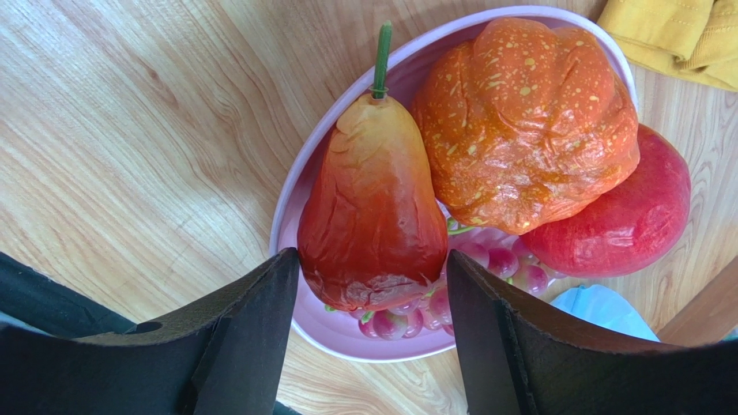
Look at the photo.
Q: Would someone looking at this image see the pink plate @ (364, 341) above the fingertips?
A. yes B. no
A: B
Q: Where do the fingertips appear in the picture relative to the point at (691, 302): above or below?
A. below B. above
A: B
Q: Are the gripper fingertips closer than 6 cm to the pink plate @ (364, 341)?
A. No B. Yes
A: A
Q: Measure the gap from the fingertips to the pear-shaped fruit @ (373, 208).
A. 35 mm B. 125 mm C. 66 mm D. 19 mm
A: A
